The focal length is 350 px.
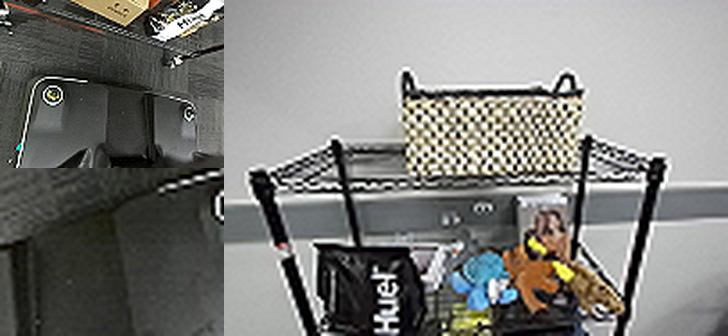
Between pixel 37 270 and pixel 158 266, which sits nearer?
pixel 158 266

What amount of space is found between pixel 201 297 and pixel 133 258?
10.8cm

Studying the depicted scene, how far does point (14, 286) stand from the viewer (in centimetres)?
57.7

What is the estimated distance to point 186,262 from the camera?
1.438 feet

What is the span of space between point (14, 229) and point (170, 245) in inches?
22.05

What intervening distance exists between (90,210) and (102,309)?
13.65 inches

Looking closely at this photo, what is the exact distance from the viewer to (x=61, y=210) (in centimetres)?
85.4

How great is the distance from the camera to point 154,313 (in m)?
0.452

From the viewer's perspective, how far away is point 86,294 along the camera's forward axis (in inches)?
21.50

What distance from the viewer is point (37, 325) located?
0.580m

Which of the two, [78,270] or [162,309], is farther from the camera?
[78,270]

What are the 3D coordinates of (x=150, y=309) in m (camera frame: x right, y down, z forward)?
(0.050, 0.074, 0.456)

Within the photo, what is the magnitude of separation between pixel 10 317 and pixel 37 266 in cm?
8.9

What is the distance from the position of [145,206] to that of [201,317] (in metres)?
0.166

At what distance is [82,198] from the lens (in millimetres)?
828

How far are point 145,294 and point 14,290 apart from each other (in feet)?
0.722

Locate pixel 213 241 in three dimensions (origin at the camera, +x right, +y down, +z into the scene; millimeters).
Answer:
(126, -12, 422)

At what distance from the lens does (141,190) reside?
2.499ft

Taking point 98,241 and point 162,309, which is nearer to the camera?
point 162,309

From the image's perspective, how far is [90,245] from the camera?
1.839 feet

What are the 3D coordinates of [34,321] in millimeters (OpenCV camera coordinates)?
(-115, 106, 581)
